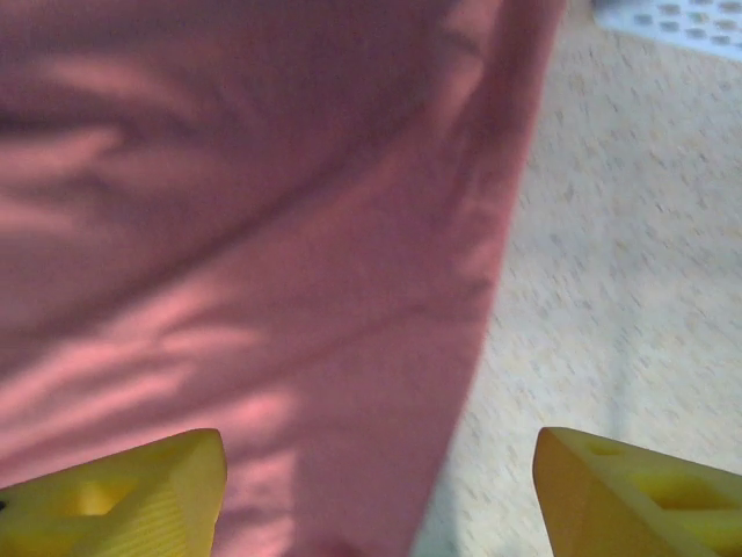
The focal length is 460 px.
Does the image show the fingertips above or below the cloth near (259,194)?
below

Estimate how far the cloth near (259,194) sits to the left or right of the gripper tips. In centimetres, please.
left 5.5 centimetres

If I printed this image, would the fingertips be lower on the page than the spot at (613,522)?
no

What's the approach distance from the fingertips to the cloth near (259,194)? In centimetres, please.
14.1 centimetres

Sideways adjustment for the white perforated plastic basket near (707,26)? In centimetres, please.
right 15.4 centimetres

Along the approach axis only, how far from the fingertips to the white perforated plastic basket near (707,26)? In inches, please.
6.8 inches

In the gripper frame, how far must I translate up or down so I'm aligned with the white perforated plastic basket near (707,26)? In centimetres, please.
up 8.7 centimetres

